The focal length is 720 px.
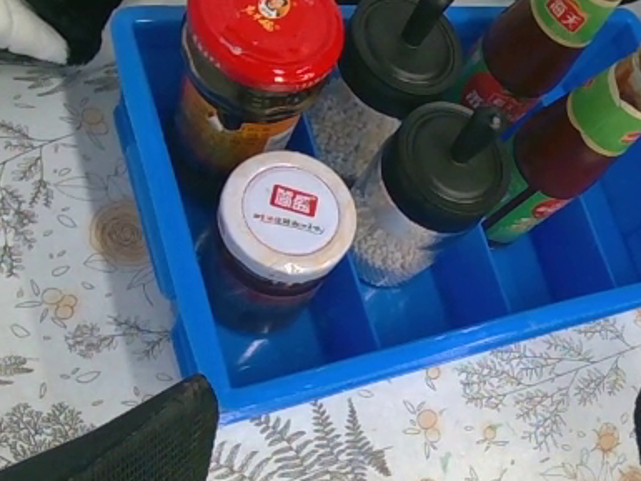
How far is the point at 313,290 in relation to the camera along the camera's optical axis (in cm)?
35.1

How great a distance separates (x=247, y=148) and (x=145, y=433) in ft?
0.854

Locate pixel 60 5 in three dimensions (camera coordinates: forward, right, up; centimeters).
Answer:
(39.6, -12.8, 11.7)

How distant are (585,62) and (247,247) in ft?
1.083

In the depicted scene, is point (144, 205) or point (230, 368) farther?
point (230, 368)

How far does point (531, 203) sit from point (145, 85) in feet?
0.697

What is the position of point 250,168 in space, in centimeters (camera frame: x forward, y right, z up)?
(33.2, -3.0, 3.1)

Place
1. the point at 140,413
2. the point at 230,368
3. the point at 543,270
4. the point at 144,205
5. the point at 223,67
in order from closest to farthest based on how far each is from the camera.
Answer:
the point at 140,413 → the point at 223,67 → the point at 144,205 → the point at 230,368 → the point at 543,270

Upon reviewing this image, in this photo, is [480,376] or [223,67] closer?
[223,67]

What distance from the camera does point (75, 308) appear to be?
38.8 centimetres

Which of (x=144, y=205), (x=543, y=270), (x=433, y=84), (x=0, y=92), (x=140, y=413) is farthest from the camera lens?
(x=543, y=270)

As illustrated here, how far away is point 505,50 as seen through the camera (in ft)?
1.308

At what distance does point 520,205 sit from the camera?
409 mm

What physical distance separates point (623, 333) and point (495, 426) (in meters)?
0.131

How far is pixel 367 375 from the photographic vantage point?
12.82 inches

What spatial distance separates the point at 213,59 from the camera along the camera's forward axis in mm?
306

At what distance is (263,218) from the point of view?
32.4 cm

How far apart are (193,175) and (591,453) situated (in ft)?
0.988

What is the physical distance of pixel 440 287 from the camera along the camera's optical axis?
44.5 cm

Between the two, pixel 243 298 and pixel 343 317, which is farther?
pixel 343 317

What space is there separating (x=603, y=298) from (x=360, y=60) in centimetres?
18.3

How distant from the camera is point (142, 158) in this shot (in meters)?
0.340

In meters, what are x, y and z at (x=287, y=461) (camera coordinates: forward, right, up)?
(0.386, -0.017, -0.120)
